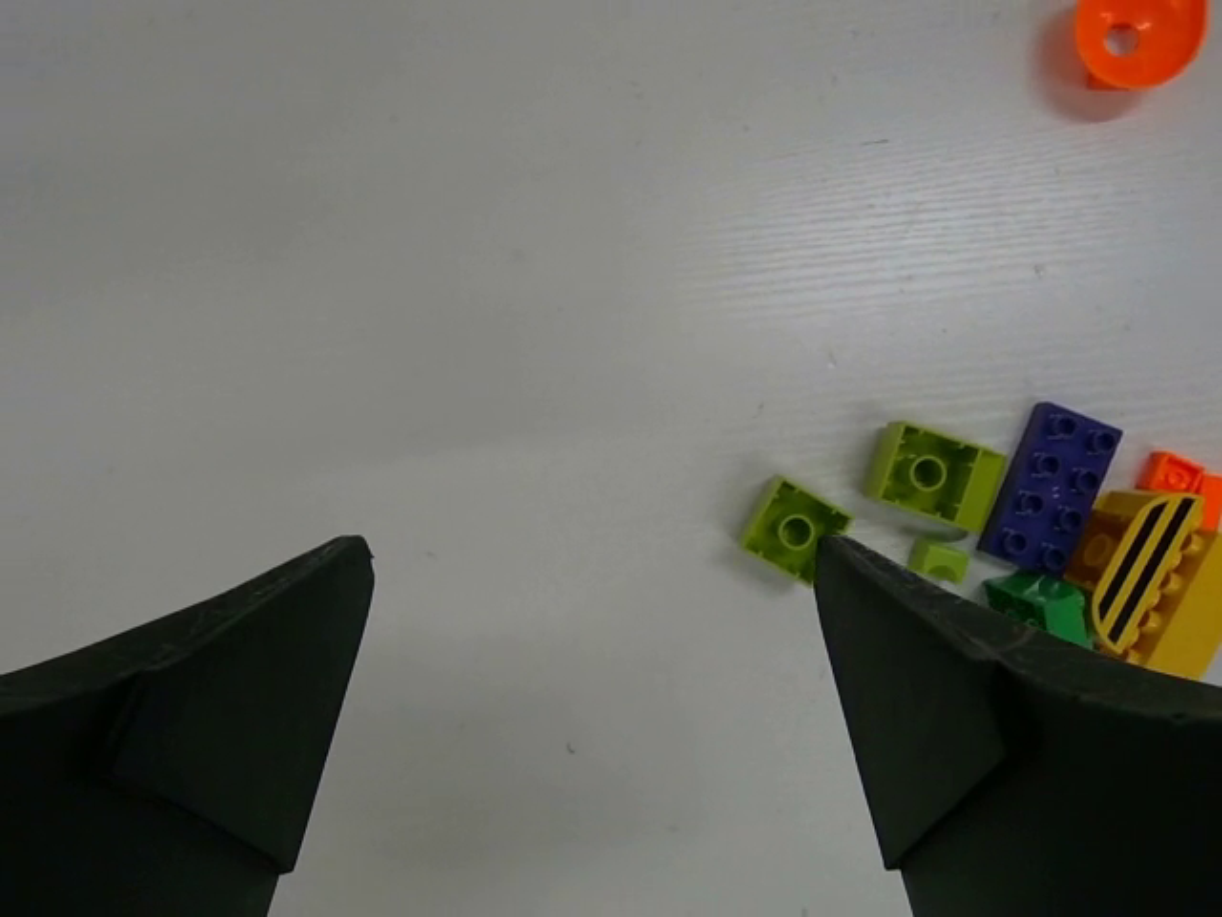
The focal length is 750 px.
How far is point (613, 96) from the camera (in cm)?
30.0
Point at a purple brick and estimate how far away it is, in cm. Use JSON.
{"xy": [1062, 457], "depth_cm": 28.6}
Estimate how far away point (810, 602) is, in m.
0.302
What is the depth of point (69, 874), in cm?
7.1
